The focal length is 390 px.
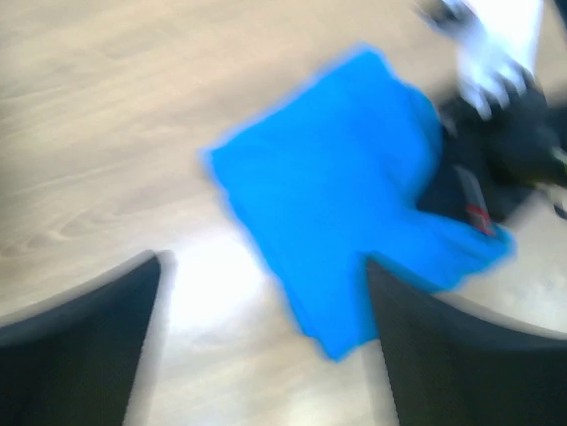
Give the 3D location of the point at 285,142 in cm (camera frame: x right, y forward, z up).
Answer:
(0.2, 39.5, 7.2)

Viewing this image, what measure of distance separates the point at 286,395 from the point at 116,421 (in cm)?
26.6

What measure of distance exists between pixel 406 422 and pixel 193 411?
0.29 m

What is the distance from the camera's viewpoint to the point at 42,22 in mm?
435

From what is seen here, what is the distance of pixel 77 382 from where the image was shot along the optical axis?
9.1cm

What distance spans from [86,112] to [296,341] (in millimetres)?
324

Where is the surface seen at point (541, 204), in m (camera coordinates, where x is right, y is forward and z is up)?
(0.253, 0.379, 0.008)

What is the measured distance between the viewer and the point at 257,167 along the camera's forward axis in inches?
15.35

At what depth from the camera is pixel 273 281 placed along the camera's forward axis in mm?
372

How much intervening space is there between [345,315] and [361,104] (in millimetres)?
211

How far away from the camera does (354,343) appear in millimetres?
353

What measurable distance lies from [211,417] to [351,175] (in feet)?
0.86

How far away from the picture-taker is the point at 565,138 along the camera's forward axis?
0.735 feet

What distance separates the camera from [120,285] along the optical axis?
11.5 cm

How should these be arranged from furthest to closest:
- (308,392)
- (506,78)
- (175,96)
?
1. (175,96)
2. (308,392)
3. (506,78)

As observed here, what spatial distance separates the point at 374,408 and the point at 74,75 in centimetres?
45.9

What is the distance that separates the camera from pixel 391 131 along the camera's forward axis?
390 mm

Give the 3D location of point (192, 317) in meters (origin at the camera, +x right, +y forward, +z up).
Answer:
(-0.087, 0.368, -0.099)

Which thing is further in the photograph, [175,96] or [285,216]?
[175,96]

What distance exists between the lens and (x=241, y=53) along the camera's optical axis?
1.374ft

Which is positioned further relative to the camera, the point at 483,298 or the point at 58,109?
the point at 58,109

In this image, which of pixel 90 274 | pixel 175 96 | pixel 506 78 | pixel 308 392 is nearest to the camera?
pixel 506 78

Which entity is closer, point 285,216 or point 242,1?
point 285,216
